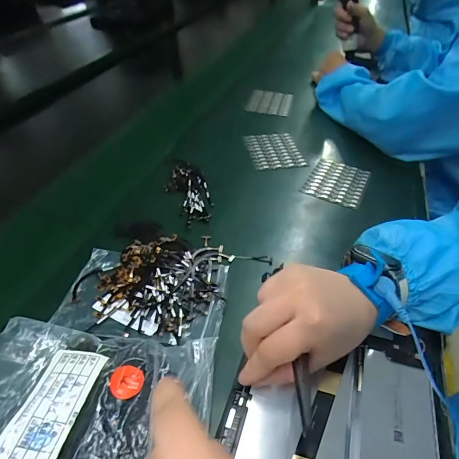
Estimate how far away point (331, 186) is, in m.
0.485
